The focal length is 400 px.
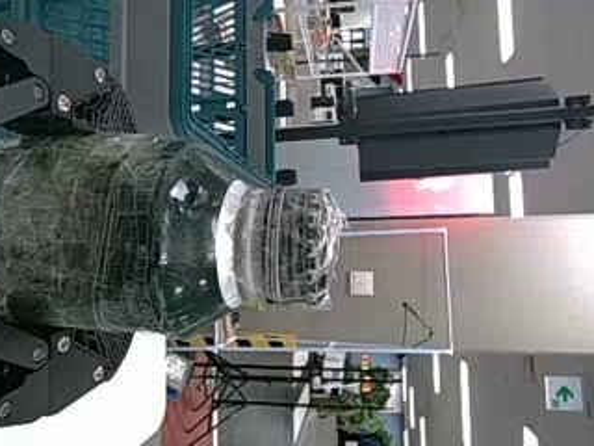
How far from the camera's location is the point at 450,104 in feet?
4.880

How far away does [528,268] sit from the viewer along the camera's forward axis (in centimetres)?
207.7

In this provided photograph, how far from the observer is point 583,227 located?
2053 millimetres

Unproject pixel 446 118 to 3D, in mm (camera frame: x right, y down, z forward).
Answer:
(528, -372, 1440)

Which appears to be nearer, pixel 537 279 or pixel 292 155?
pixel 537 279

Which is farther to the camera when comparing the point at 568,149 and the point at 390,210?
the point at 568,149

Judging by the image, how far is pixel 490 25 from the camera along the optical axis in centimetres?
448.9

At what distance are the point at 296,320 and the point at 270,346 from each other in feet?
0.657

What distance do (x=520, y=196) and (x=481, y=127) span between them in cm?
238.0

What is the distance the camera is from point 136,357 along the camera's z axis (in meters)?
0.674

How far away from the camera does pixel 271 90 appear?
0.585m

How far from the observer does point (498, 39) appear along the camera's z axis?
167.85 inches

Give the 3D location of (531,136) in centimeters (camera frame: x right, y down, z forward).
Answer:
(84.5, -31.1, 146.8)

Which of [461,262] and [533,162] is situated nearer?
[533,162]

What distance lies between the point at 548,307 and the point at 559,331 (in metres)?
0.125

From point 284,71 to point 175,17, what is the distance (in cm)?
226.4

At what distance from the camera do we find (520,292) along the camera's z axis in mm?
2075
